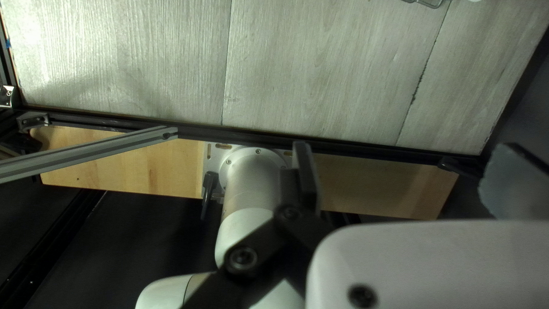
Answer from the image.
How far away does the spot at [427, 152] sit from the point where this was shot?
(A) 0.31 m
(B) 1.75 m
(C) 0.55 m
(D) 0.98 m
(C) 0.55 m
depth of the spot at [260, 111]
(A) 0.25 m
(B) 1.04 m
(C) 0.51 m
(C) 0.51 m
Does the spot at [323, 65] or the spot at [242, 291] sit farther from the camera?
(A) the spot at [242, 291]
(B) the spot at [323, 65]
(B) the spot at [323, 65]
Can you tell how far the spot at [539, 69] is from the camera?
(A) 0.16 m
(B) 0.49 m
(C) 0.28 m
(B) 0.49 m
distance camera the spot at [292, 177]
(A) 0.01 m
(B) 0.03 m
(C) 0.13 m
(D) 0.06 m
(C) 0.13 m
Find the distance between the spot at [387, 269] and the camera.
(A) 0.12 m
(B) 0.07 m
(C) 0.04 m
(B) 0.07 m
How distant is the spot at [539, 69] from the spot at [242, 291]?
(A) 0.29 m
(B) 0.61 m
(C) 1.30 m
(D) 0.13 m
(B) 0.61 m
